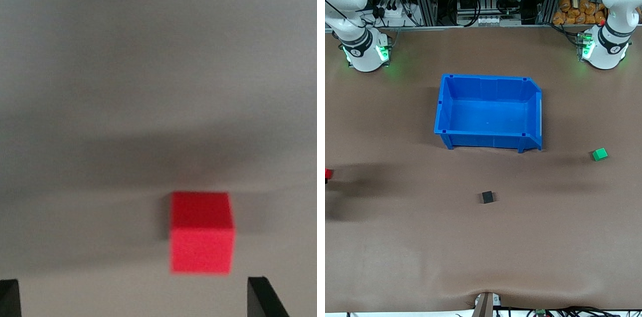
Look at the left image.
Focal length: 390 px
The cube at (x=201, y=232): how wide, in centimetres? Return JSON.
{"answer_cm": 3.5}
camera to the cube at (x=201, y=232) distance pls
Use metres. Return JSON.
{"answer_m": 0.211}
